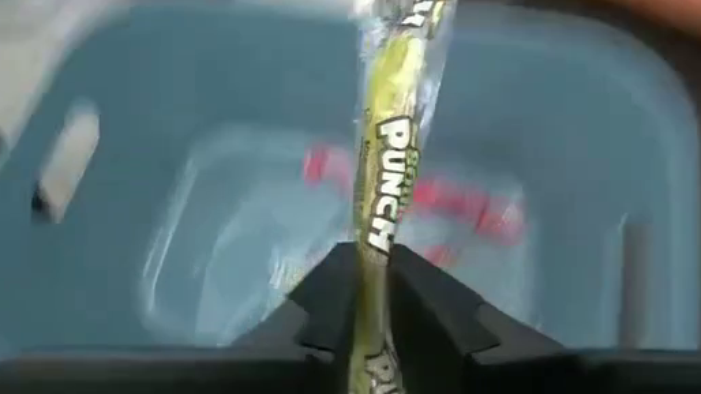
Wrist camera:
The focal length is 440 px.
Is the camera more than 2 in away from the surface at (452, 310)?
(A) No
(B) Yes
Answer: B
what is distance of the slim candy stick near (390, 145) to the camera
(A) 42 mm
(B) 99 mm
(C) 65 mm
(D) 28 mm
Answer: B
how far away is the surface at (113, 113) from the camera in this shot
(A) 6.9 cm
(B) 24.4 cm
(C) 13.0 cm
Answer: B
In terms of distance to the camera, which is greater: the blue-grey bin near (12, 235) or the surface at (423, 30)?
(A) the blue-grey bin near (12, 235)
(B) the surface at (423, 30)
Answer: A
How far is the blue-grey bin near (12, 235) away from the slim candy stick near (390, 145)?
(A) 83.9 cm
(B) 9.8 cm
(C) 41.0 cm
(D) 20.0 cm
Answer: D
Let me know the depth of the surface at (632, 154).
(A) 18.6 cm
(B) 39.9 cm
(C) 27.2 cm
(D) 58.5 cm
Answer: A
